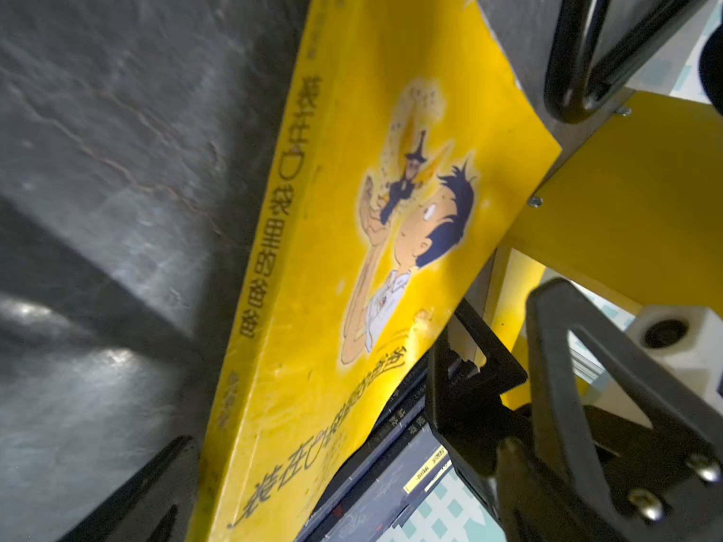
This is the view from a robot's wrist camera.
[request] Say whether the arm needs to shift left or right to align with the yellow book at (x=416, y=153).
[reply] Right
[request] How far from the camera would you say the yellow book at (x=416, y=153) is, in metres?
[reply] 0.100 m
